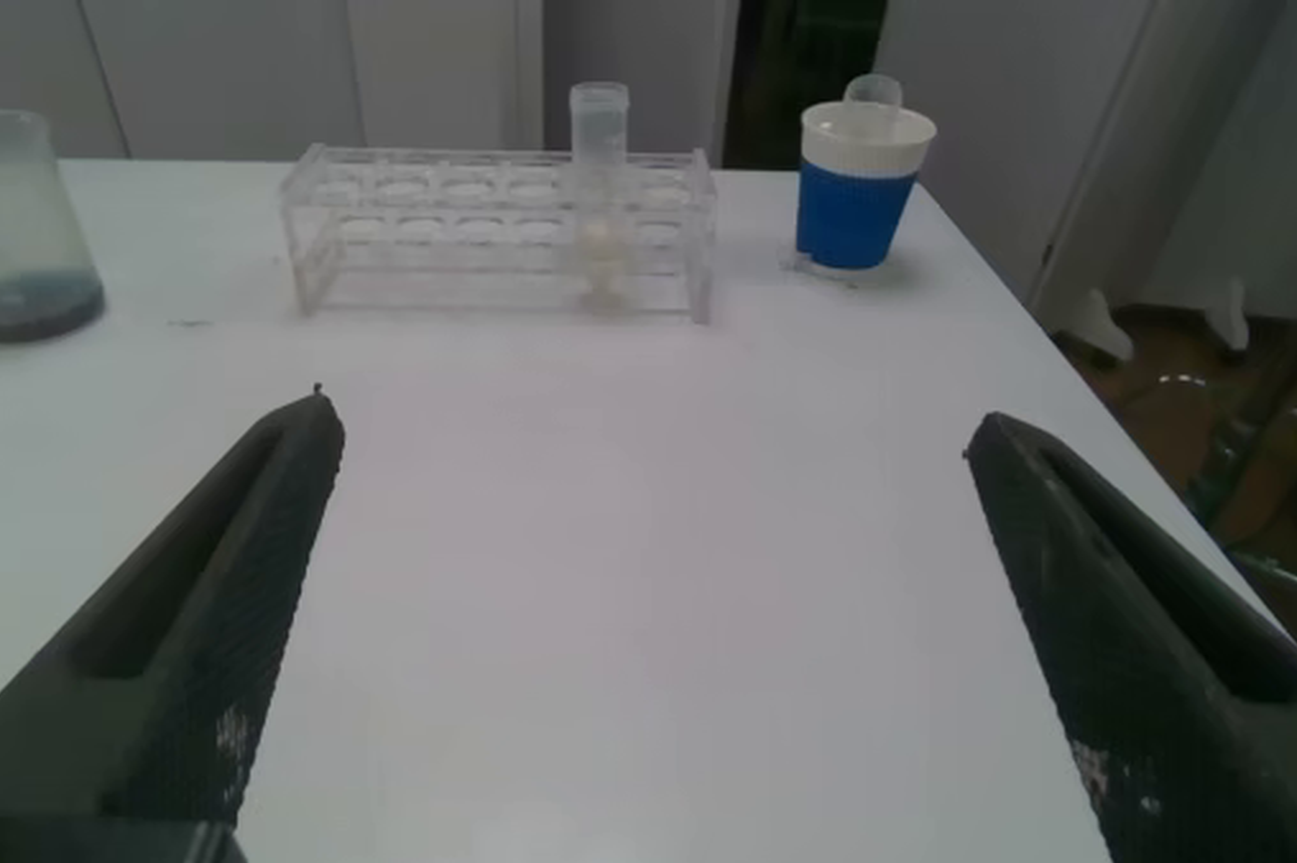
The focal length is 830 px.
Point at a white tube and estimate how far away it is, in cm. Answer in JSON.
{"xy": [598, 190], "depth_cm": 46.3}
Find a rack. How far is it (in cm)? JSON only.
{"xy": [499, 228], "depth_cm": 49.6}
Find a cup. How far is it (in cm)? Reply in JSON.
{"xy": [861, 187], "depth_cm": 48.6}
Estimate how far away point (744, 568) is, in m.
0.334
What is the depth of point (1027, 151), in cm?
146.3
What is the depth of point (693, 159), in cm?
50.0
